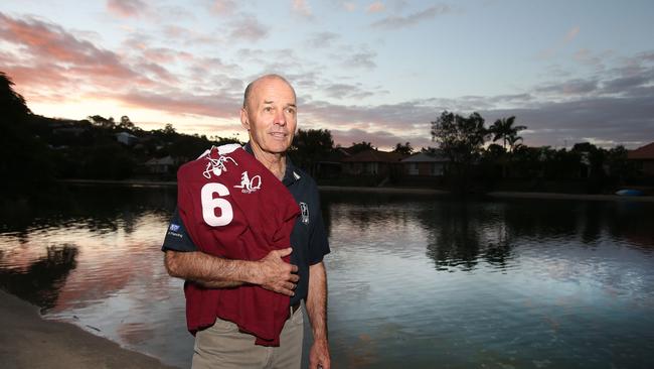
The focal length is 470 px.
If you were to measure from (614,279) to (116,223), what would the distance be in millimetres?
25687

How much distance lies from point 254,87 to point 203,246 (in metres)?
0.93

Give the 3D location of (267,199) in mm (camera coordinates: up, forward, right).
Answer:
(-71, 2256, -289)

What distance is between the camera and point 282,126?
2572 mm

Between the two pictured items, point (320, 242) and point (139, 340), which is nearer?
point (320, 242)

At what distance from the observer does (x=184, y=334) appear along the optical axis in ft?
31.3

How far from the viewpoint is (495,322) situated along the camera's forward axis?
1056 centimetres

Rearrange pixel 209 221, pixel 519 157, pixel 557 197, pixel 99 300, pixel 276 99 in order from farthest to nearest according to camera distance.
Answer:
pixel 519 157 > pixel 557 197 > pixel 99 300 > pixel 276 99 > pixel 209 221

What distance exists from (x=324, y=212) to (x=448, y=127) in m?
38.5

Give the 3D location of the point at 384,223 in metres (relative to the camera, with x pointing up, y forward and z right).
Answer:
(-2.41, 29.08, 3.61)

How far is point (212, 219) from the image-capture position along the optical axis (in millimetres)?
2123

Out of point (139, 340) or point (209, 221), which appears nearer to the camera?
point (209, 221)

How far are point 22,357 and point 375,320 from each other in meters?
6.74

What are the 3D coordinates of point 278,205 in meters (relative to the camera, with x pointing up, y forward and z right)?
(-0.10, 2.29, -0.24)

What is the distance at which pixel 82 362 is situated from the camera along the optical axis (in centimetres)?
725

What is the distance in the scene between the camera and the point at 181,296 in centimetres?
1230

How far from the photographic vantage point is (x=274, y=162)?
2.69m

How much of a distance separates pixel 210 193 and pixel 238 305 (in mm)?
578

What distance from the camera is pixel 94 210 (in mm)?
36656

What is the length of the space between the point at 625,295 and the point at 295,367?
13.3 m

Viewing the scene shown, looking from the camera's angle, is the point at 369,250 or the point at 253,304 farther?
the point at 369,250

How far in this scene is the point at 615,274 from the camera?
15.4 meters

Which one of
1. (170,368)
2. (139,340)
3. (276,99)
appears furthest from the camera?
(139,340)
